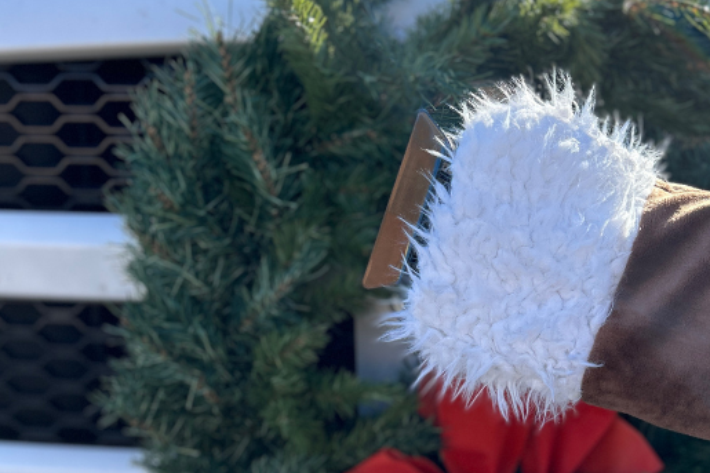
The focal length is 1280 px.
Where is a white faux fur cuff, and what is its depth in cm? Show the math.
Pixel: (525, 247)
Edge pixels: (481, 388), (570, 84)
Size in the image = sqrt((570 - 481)^2 + (388 - 84)^2) = 317 px
True size: about 16.7 cm
Distance from the camera = focal length * true size / size in the image = 1280 * 16.7 / 317 = 67.4 cm
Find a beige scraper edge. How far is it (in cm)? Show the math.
Pixel: (403, 206)
Edge pixels: (374, 288), (430, 119)
Size in the image = sqrt((430 - 374)^2 + (288 - 119)^2) = 178 px
True size: about 9.7 cm
Distance from the camera = focal length * true size / size in the image = 1280 * 9.7 / 178 = 69.8 cm
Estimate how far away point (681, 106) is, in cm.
96.7
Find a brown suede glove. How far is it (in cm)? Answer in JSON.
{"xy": [680, 305], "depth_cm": 67.9}
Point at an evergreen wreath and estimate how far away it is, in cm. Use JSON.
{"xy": [317, 204], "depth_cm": 95.0}
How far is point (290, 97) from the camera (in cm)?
95.3
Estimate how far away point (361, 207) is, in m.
0.955
